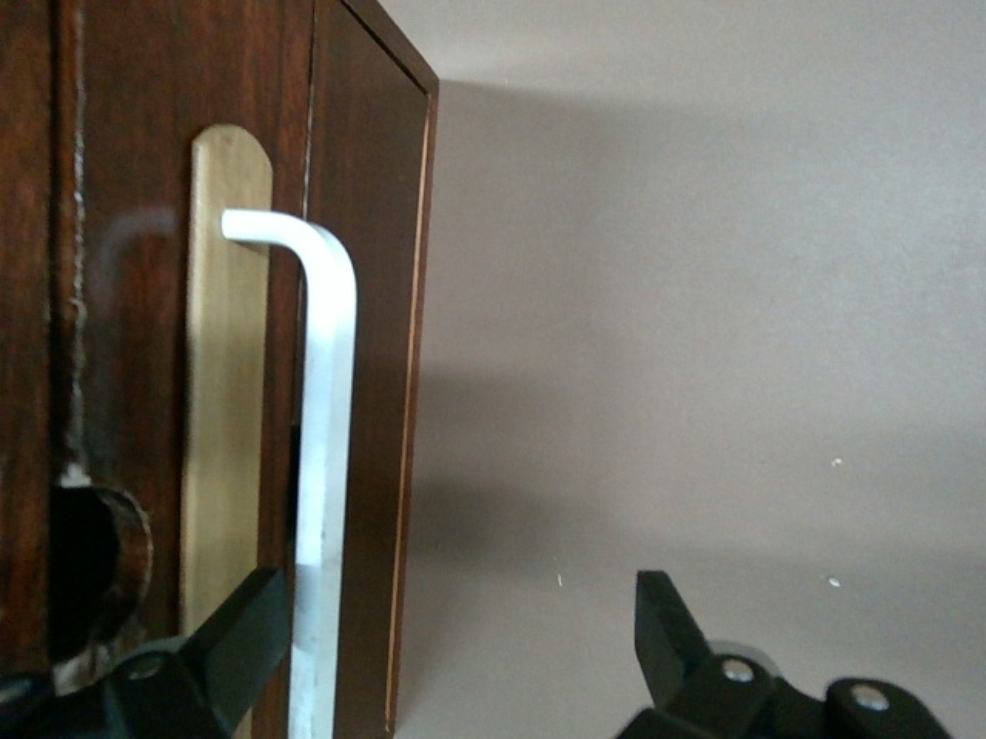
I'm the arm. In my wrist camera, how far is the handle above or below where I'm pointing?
7.8 cm up
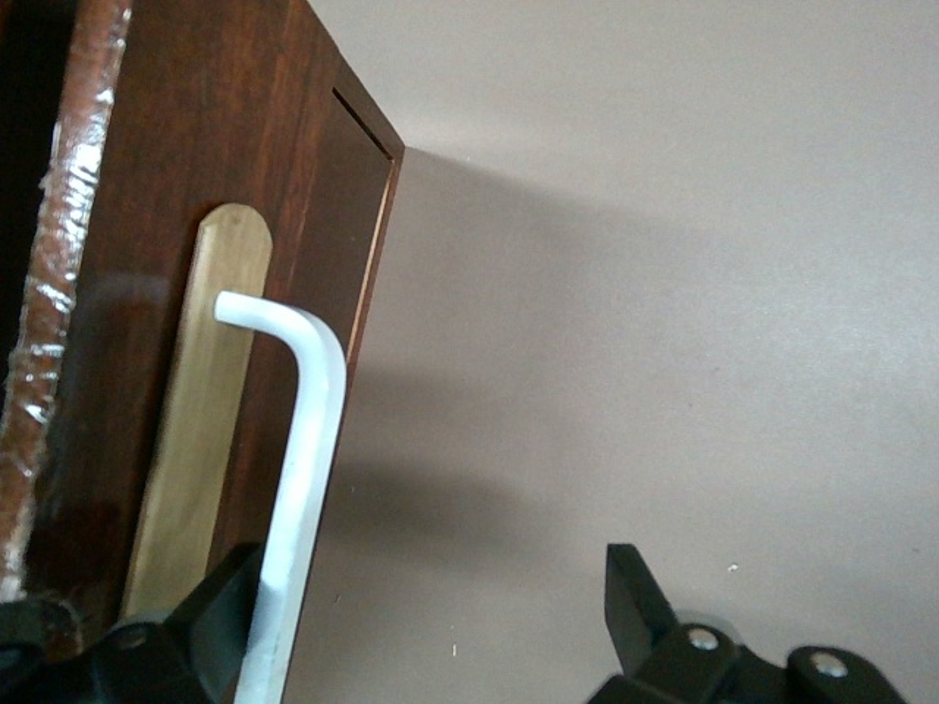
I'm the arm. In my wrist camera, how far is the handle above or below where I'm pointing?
7.0 cm up
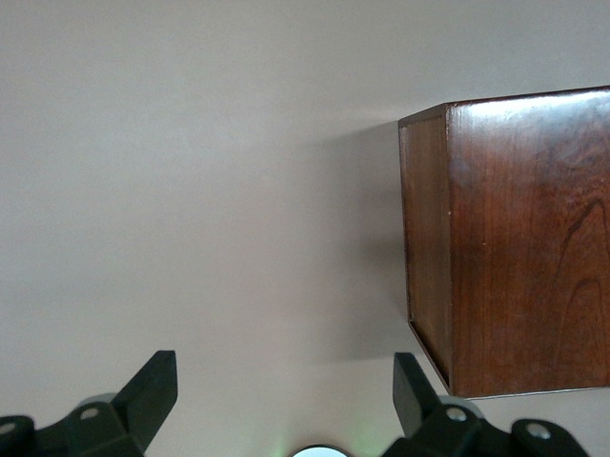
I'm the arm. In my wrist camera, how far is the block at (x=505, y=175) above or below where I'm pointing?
10.2 cm up
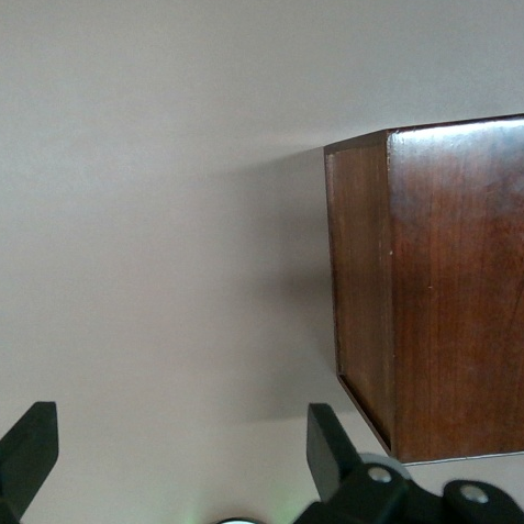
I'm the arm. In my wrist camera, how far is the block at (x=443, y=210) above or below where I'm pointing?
9.3 cm up
